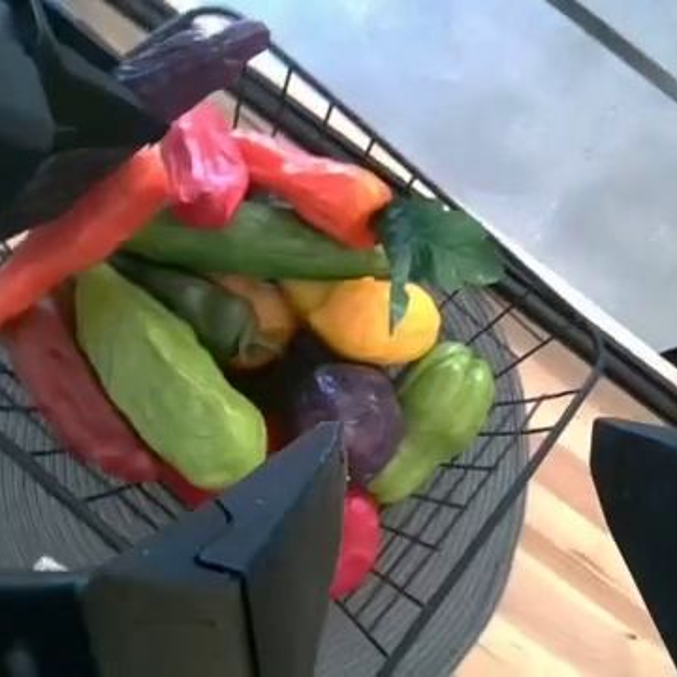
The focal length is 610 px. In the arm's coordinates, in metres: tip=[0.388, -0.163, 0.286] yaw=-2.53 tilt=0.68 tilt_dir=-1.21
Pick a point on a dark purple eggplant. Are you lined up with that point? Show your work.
Dark purple eggplant: pixel (348, 393)
Going straight down, the gripper lands at: (341, 505)
Gap right in the picture ≈ -0.005 m
Gap up in the picture ≈ 0.051 m
Picture right, in the arm's axes = (cos(yaw), sin(yaw)) = (cos(-2.53), sin(-2.53)) = (-0.819, -0.574)
Picture up, in the arm's axes = (-sin(yaw), cos(yaw)) = (0.574, -0.819)
Move = gap right · picture right + gap up · picture up = -0.005 · (-0.819, -0.574) + 0.051 · (0.574, -0.819) = (0.033, -0.039) m
Goal = tip + move = (0.388, -0.163) + (0.033, -0.039) = (0.421, -0.202) m
Length of the move = √(0.033² + (-0.039)²) = 0.051 m
Lined up (within 0.02 m)? 0.051 ≥ 0.02, so no
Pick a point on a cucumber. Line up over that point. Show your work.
Cucumber: pixel (267, 247)
Going straight down, the gripper lands at: (341, 505)
Gap right in the picture ≈ -0.052 m
Gap up in the picture ≈ 0.132 m
Picture right, in the arm's axes = (cos(yaw), sin(yaw)) = (cos(-2.53), sin(-2.53)) = (-0.819, -0.574)
Picture up, in the arm's axes = (-sin(yaw), cos(yaw)) = (0.574, -0.819)
Move = gap right · picture right + gap up · picture up = -0.052 · (-0.819, -0.574) + 0.132 · (0.574, -0.819) = (0.118, -0.078) m
Goal = tip + move = (0.388, -0.163) + (0.118, -0.078) = (0.506, -0.241) m
Length of the move = √(0.118² + (-0.078)²) = 0.141 m
Lined up before moving (within 0.02 m)? 0.141 ≥ 0.02, so no
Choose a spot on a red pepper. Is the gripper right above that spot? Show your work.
Red pepper: pixel (202, 157)
Going straight down, the gripper lands at: (341, 505)
Gap right in the picture ≈ -0.083 m
Gap up in the picture ≈ 0.158 m
Picture right, in the arm's axes = (cos(yaw), sin(yaw)) = (cos(-2.53), sin(-2.53)) = (-0.819, -0.574)
Picture up, in the arm's axes = (-sin(yaw), cos(yaw)) = (0.574, -0.819)
Move = gap right · picture right + gap up · picture up = -0.083 · (-0.819, -0.574) + 0.158 · (0.574, -0.819) = (0.159, -0.082) m
Goal = tip + move = (0.388, -0.163) + (0.159, -0.082) = (0.547, -0.245) m
Length of the move = √(0.159² + (-0.082)²) = 0.179 m
Lined up (within 0.02 m)? 0.179 ≥ 0.02, so no
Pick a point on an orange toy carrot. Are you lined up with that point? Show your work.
Orange toy carrot: pixel (335, 194)
Going straight down, the gripper lands at: (341, 505)
Gap right in the picture ≈ -0.018 m
Gap up in the picture ≈ 0.149 m
Picture right, in the arm's axes = (cos(yaw), sin(yaw)) = (cos(-2.53), sin(-2.53)) = (-0.819, -0.574)
Picture up, in the arm's axes = (-sin(yaw), cos(yaw)) = (0.574, -0.819)
Move = gap right · picture right + gap up · picture up = -0.018 · (-0.819, -0.574) + 0.149 · (0.574, -0.819) = (0.100, -0.112) m
Goal = tip + move = (0.388, -0.163) + (0.100, -0.112) = (0.488, -0.275) m
Length of the move = √(0.100² + (-0.112)²) = 0.150 m
Lined up (within 0.02 m)? 0.150 ≥ 0.02, so no
